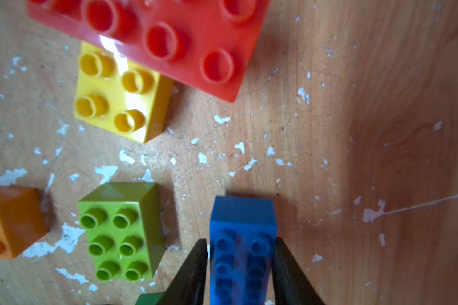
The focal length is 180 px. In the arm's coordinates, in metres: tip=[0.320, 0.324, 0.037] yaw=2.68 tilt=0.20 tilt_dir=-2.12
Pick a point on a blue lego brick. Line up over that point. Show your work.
Blue lego brick: pixel (242, 240)
Spot straight below the gripper: (241, 249)
Error right in the picture ≈ 0.000 m
Error up in the picture ≈ 0.013 m
Picture right, in the arm's axes = (cos(yaw), sin(yaw)) = (cos(2.68), sin(2.68)) = (-0.895, 0.445)
Picture up, in the arm's axes = (-sin(yaw), cos(yaw)) = (-0.445, -0.895)
Move = error right × picture right + error up × picture up = 0.000 × (-0.895, 0.445) + 0.013 × (-0.445, -0.895) = (-0.006, -0.012) m
Goal = tip + move = (0.320, 0.324) + (-0.006, -0.012) = (0.314, 0.312) m
Length of the move = √((-0.006)² + (-0.012)²) = 0.013 m
Already lined up (within 0.02 m)? 0.013 < 0.02, so yes
